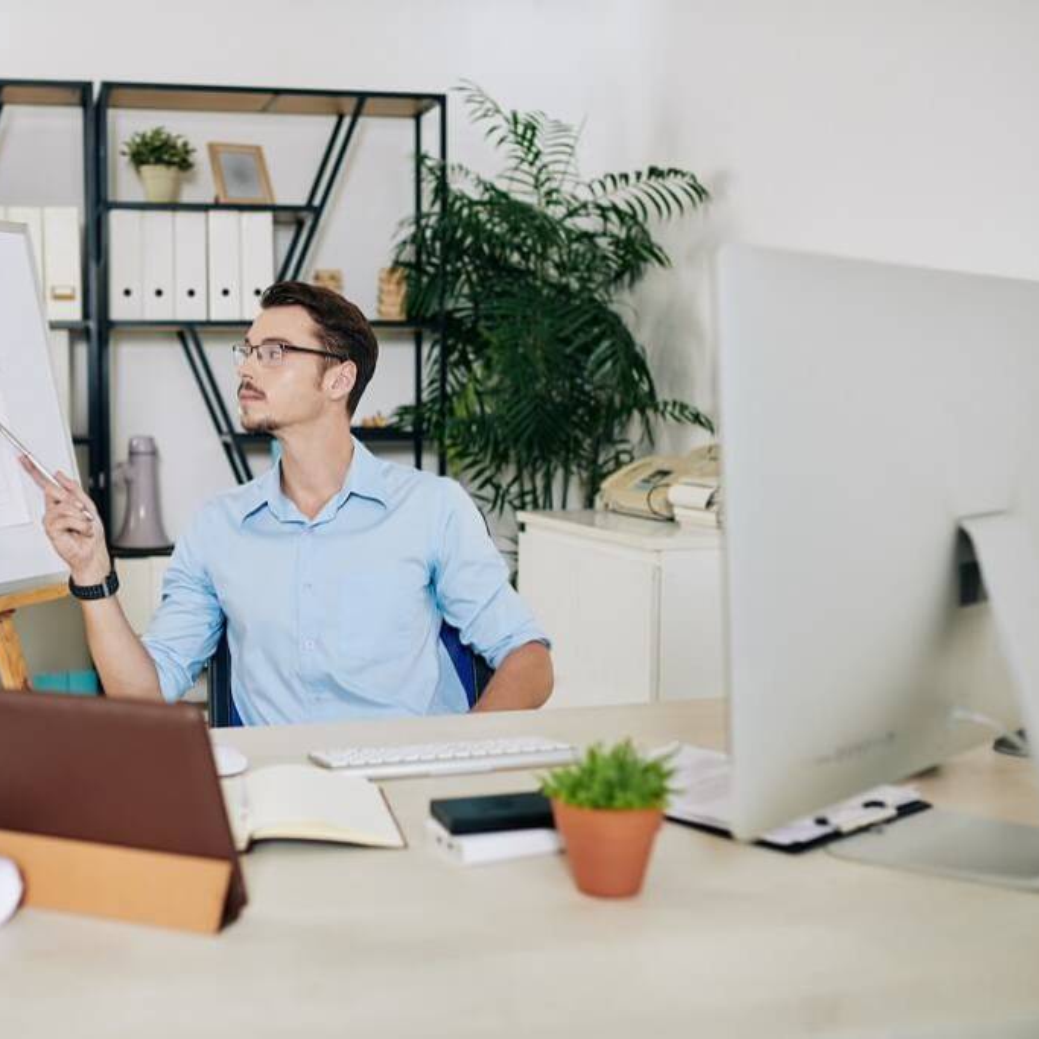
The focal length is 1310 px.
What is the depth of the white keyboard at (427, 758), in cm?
137.1
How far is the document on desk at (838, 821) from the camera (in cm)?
121.1
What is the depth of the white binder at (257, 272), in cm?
392.8
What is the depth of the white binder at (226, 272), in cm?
392.2
